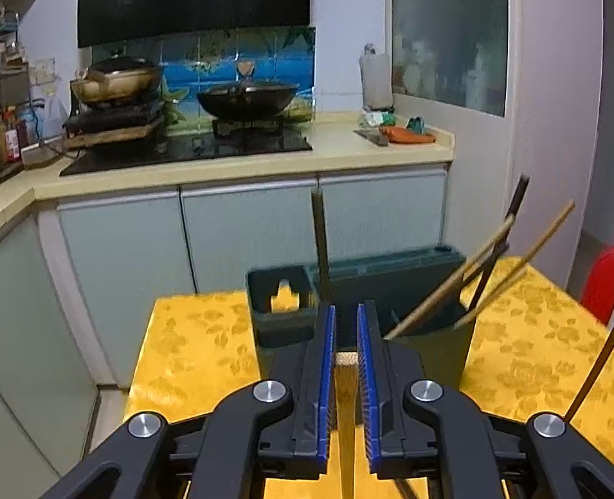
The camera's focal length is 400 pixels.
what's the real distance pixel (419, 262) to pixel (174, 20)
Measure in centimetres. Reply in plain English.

Around 123.5 cm, point to point.

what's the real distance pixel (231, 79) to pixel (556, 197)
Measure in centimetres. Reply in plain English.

Around 117.8 cm, point to point.

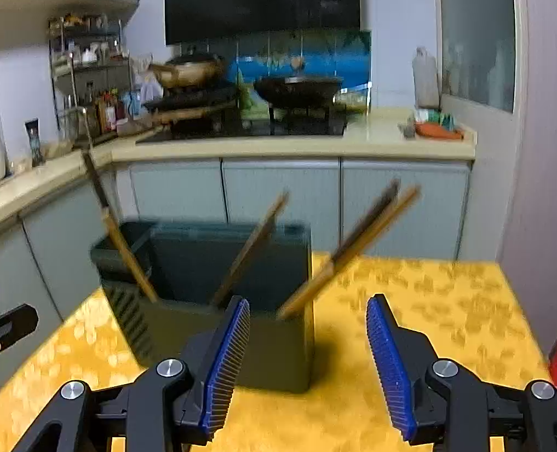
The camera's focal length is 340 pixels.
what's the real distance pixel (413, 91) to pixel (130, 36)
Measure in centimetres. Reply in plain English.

Around 141.5 cm, point to point.

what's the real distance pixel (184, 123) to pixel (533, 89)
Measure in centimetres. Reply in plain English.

Around 110.4 cm, point to point.

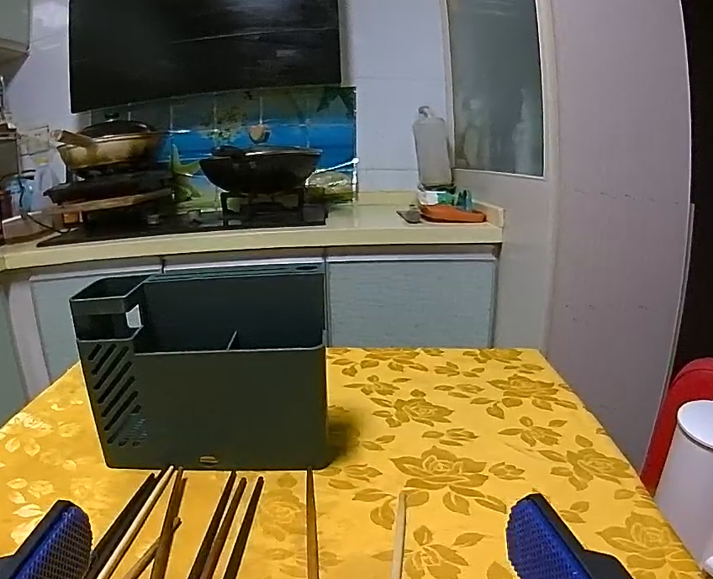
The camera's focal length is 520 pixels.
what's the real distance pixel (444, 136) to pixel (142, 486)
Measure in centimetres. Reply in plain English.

Around 135.4 cm, point to point.

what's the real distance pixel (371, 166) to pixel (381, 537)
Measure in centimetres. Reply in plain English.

Around 140.9 cm, point to point.

